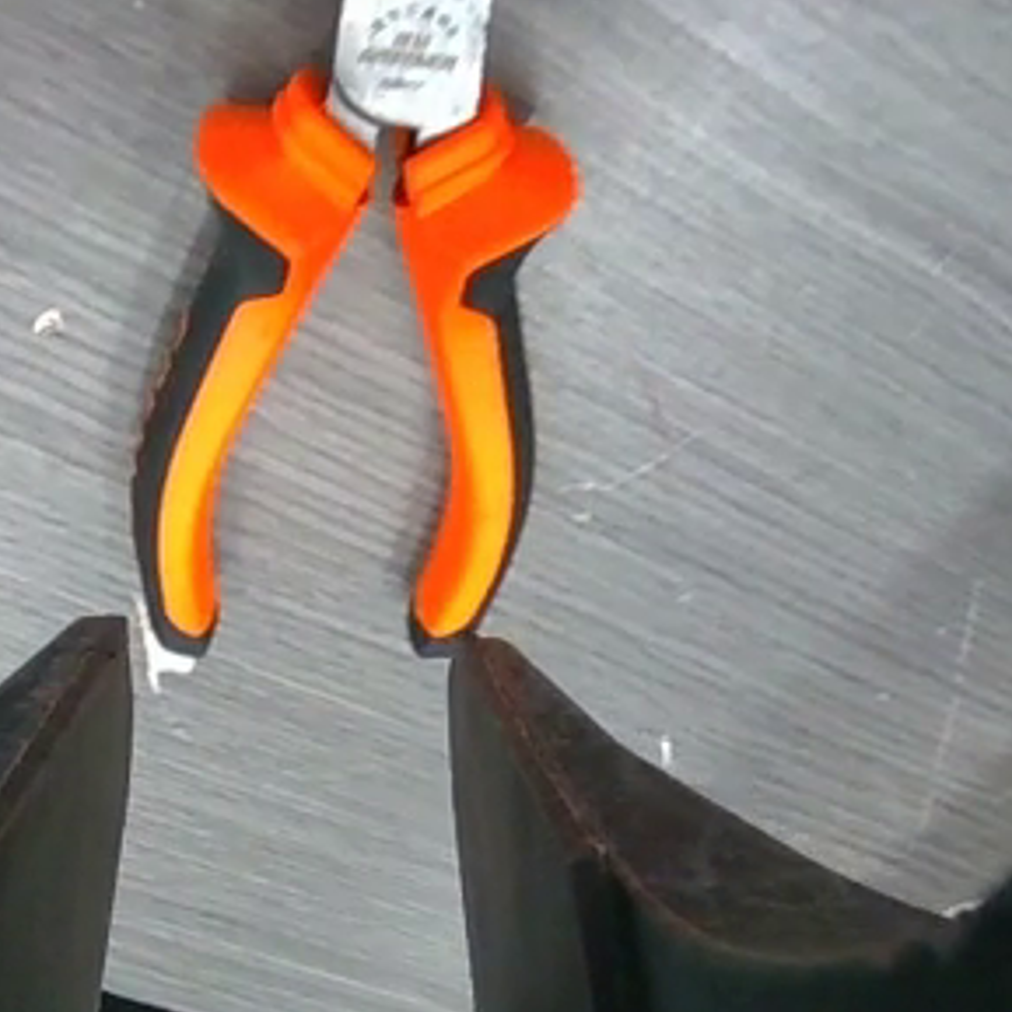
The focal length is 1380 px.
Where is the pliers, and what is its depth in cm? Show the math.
Pixel: (488, 183)
Endpoints: (202, 131), (575, 189)
Apparent span = √((575 - 202)² + (189 - 131)²) = 377 px
True span ≈ 4.6 cm
Depth = focal length × true span / apparent span = 1380 × 4.6 / 377 = 16.8 cm
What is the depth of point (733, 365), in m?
0.21
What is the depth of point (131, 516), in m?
0.20
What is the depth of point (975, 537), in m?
0.23
